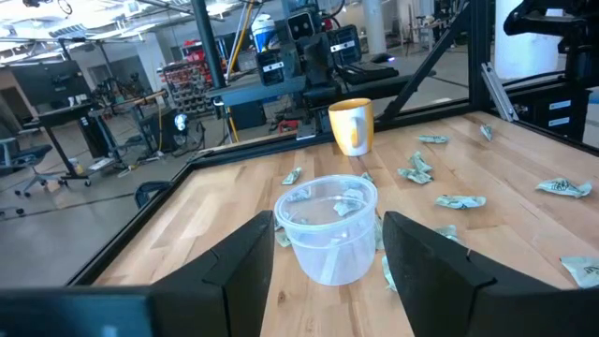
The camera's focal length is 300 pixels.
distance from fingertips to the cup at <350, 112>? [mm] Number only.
381
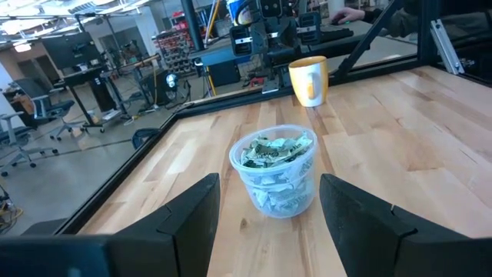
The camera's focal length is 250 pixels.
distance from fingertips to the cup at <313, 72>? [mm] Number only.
389
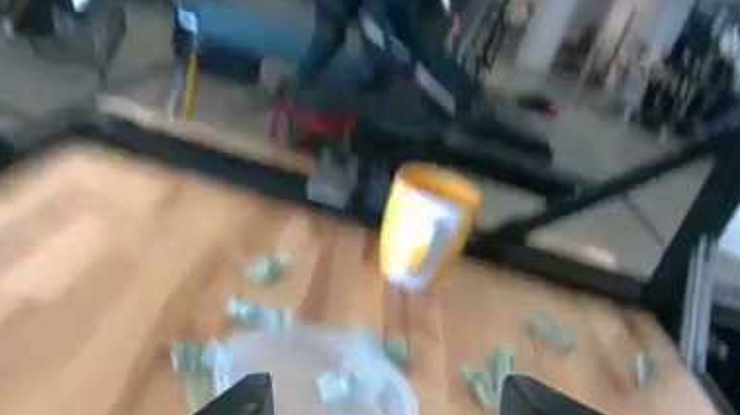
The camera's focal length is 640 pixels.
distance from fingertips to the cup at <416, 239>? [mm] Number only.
422
